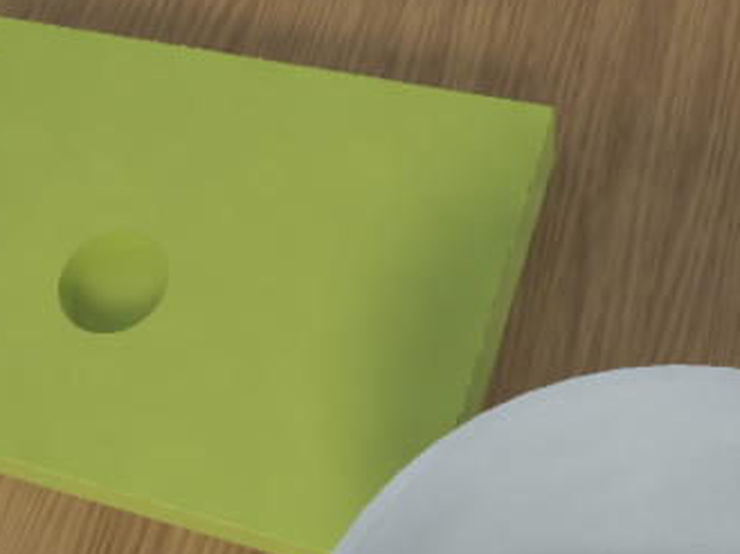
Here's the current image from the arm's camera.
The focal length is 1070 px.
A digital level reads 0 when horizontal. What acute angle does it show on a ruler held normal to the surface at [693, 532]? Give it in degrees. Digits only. 12
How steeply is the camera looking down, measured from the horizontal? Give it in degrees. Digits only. 61
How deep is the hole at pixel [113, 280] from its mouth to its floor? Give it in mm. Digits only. 12
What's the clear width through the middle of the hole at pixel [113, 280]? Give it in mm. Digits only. 35
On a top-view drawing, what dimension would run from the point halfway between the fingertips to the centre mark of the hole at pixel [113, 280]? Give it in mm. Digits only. 183
